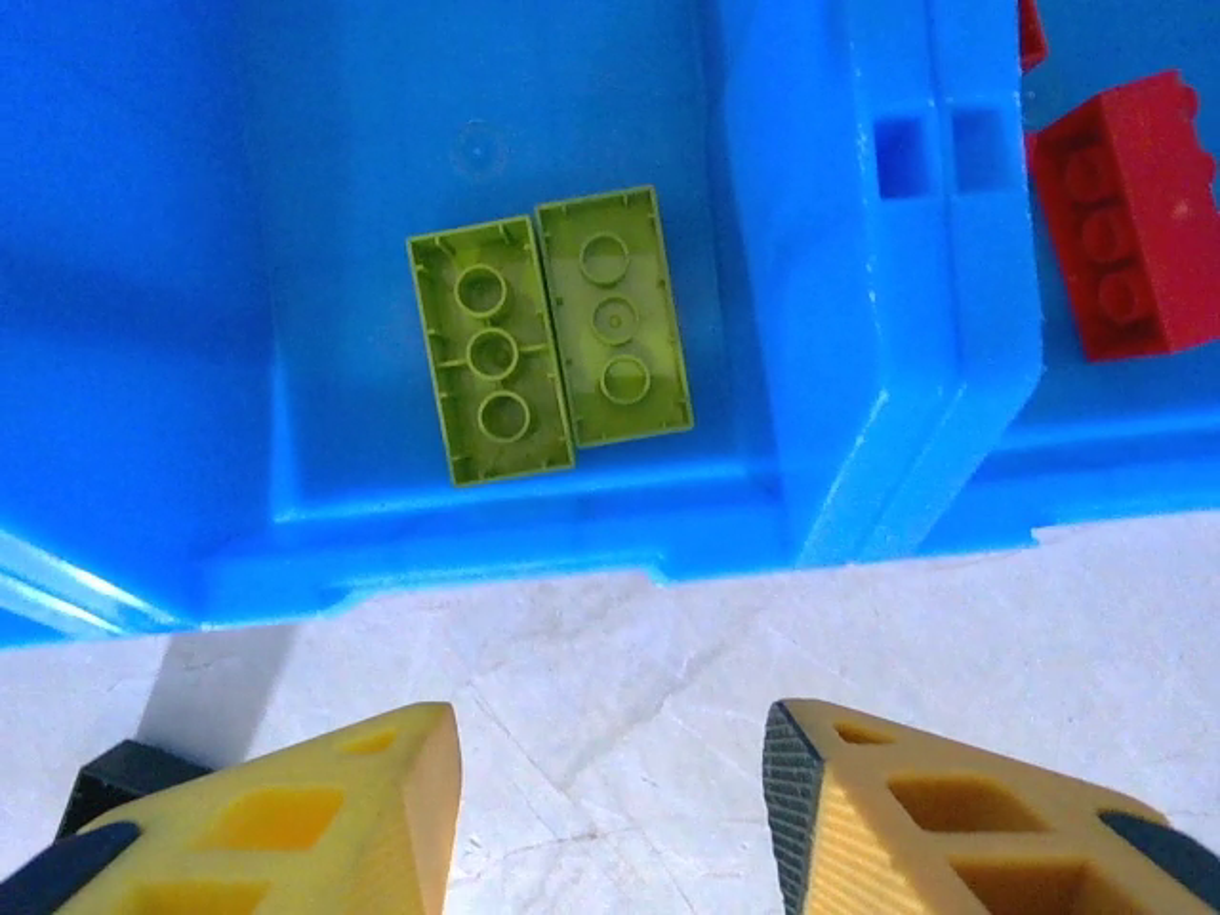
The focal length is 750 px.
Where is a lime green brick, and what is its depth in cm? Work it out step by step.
Pixel: (481, 294)
Edge pixels: (468, 226), (515, 475)
Apparent size = √((515 − 468)² + (475 − 226)²) = 253 px
True size ≈ 6.4 cm
Depth = focal length × true size / apparent size = 750 × 6.4 / 253 = 19.0 cm
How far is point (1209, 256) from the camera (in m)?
0.175
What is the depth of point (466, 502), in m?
0.203
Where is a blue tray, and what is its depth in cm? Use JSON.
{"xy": [222, 456], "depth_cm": 18.2}
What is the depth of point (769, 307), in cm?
15.9
